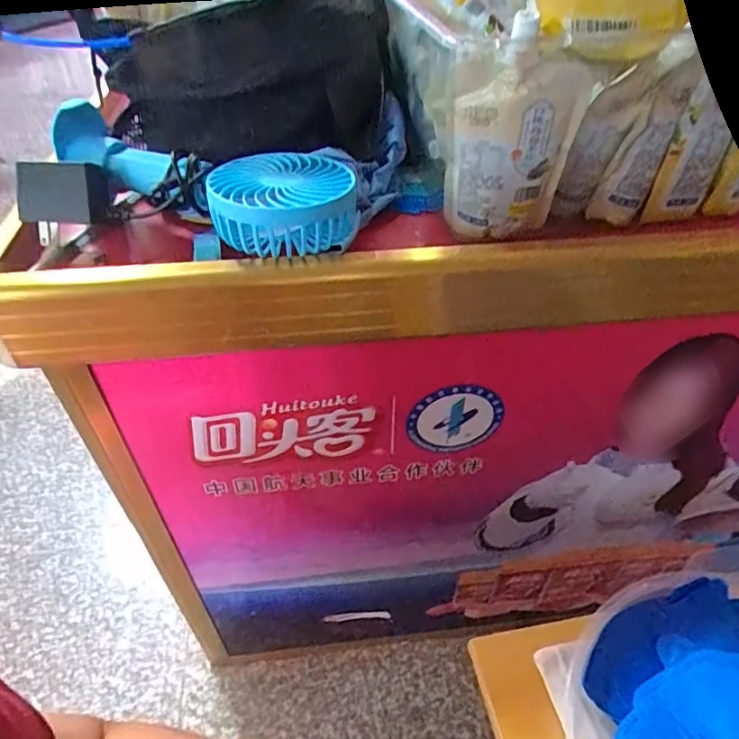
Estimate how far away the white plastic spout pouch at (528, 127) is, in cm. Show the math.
Edge pixels: (512, 41), (512, 236)
True size ≈ 13.7 cm
Size in the image = 236 - 41 = 195 px
Focal length ≈ 560 px
Depth = focal length · true size / size in the image = 560 · 13.7 / 195 = 39.3 cm
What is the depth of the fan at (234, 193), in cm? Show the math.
Edge pixels: (55, 153), (358, 221)
True size ≈ 23.5 cm
Size in the image = √((358 - 55)² + (221 - 153)²) = 311 px
Depth = focal length · true size / size in the image = 560 · 23.5 / 311 = 42.3 cm
